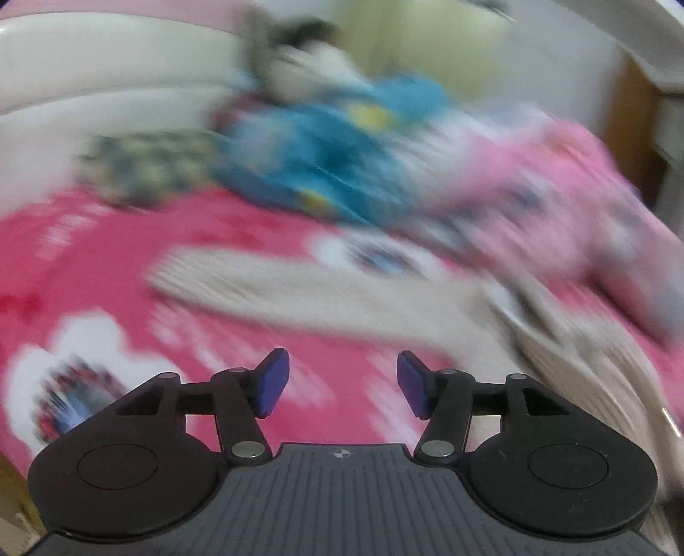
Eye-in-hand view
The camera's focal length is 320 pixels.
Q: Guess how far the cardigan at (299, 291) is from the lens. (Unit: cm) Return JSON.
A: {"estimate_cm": 39.3}
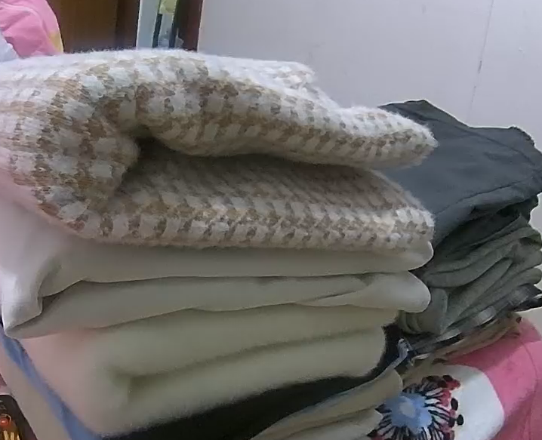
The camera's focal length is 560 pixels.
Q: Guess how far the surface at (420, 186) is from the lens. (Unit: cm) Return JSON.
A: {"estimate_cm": 41.0}
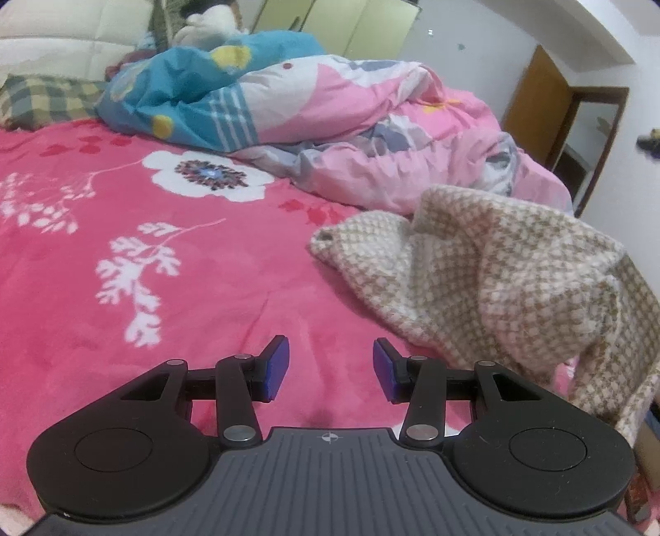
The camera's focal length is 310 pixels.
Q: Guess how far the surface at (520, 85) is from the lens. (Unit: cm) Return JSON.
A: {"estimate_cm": 171.6}
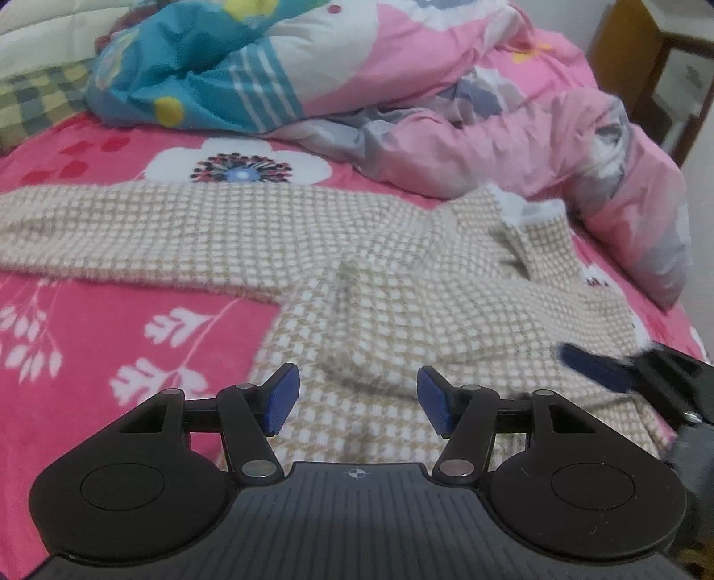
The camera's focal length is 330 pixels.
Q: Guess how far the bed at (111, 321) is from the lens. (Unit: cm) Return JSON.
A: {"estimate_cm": 18.4}
